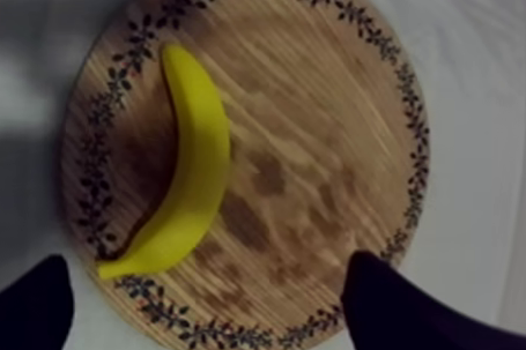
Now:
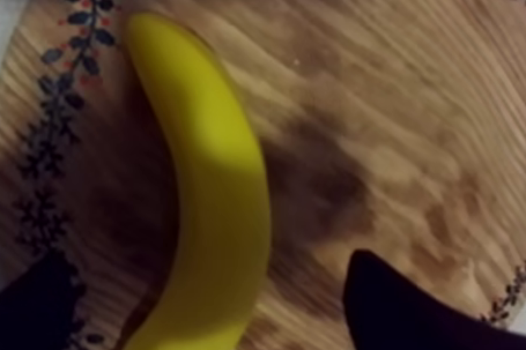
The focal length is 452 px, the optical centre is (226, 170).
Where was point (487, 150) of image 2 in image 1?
[360, 153]
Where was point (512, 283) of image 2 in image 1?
[385, 251]
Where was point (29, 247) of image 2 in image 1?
[83, 167]
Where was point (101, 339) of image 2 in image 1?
[114, 238]
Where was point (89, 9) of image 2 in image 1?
[141, 36]
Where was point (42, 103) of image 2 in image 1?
[108, 82]
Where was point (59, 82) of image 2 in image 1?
[119, 73]
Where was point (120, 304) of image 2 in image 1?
[130, 214]
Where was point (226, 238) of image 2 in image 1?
[206, 164]
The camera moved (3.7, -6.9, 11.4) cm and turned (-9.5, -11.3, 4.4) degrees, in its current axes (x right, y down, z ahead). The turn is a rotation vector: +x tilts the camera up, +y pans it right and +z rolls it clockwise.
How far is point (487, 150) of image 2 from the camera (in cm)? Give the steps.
In image 1: (360, 153)
Lens distortion: too large to triangulate
Estimated depth ≈ 19.8 cm
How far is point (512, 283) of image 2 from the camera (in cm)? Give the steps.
In image 1: (385, 251)
Lens distortion: too large to triangulate
Estimated depth ≈ 22.0 cm
